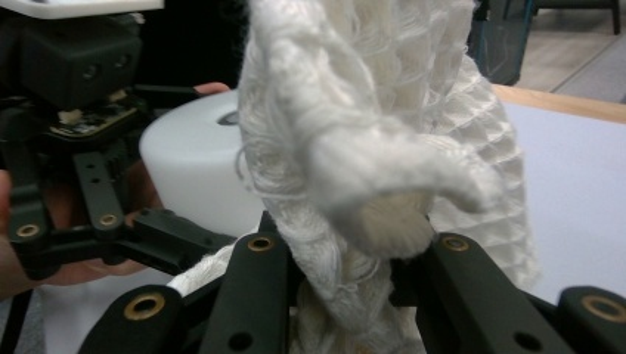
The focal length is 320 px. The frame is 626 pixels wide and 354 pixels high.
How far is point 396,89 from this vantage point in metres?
0.072

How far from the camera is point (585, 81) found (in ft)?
5.821

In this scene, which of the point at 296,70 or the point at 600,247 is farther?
the point at 600,247

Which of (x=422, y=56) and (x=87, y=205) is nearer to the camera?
(x=422, y=56)

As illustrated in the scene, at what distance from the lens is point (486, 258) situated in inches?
2.70

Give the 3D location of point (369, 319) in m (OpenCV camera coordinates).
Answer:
(0.013, 0.032, 0.072)

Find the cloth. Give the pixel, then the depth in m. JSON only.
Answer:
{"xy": [369, 148], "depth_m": 0.053}

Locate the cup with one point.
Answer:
(197, 170)

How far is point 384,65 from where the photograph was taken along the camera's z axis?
0.069 metres

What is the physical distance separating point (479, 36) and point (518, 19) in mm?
356

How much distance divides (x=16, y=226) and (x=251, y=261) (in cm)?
9.1

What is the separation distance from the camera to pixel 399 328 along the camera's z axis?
2.98 inches

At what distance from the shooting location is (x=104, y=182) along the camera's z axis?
12.6 centimetres

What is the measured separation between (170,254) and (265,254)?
0.194 feet

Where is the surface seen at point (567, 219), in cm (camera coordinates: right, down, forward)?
(19.0, 3.2, 23.7)

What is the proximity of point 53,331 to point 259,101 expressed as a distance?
27.9 cm

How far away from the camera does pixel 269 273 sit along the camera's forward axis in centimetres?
6.4

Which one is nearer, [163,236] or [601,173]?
[163,236]

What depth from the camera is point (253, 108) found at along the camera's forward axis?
0.060 m
